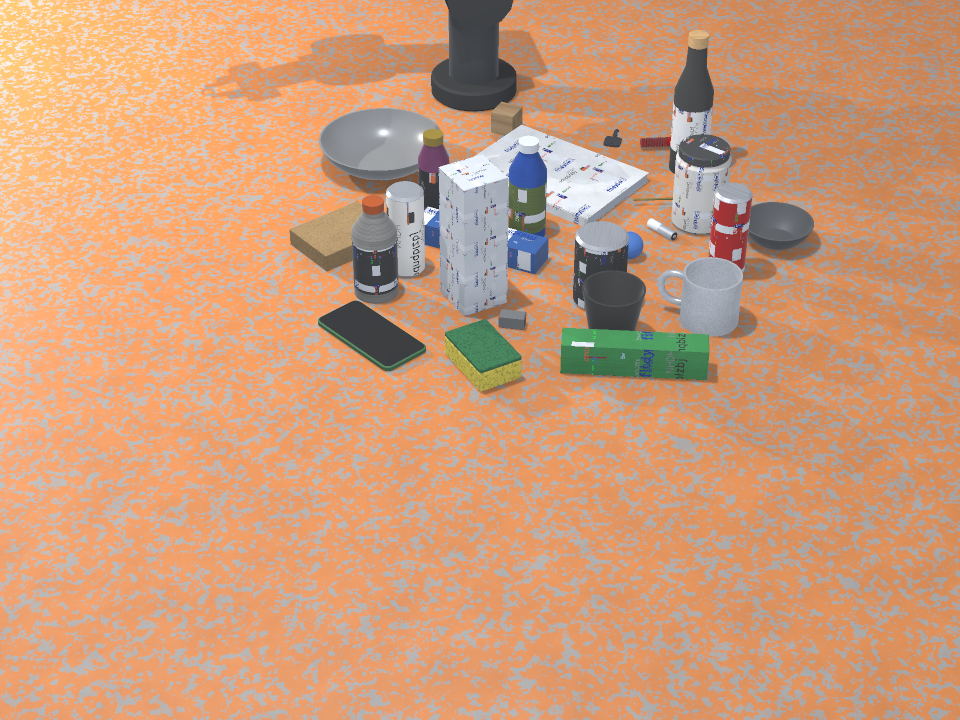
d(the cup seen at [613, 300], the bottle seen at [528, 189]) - 0.24 m.
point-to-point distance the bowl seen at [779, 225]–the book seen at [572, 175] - 0.33 m.
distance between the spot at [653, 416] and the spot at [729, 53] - 1.03 m.
